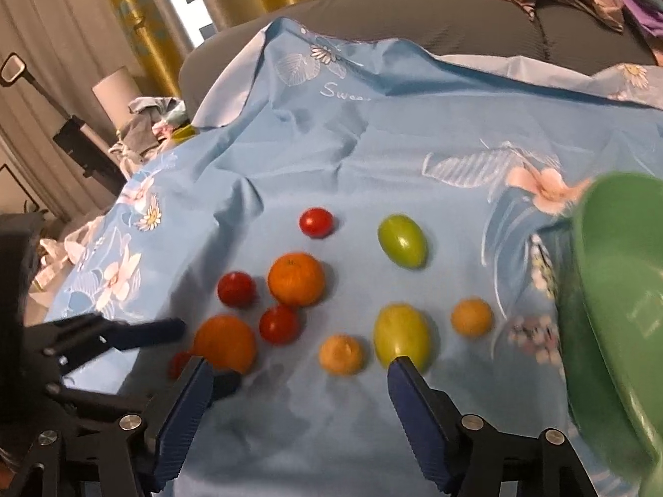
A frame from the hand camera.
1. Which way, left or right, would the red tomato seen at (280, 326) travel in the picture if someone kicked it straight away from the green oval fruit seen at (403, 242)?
Left
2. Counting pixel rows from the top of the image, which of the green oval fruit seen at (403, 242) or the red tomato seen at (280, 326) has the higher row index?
The red tomato
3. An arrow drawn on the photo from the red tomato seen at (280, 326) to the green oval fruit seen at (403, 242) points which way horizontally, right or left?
Right
